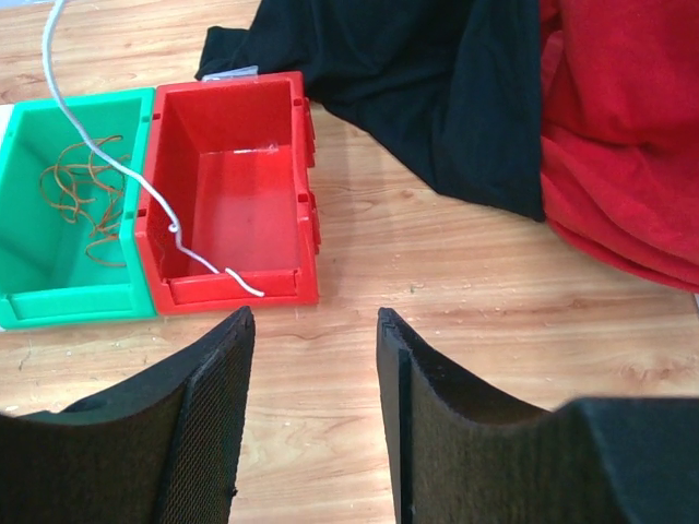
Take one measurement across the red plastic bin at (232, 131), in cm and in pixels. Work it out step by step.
Physical size ≈ 11.9 cm
Edge pixels: (140, 200), (308, 187)
Size in pixels = √((308 − 140)² + (200 − 187)²) = 169 px
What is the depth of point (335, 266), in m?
0.382
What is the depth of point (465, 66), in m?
0.358
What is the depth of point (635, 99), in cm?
33.3
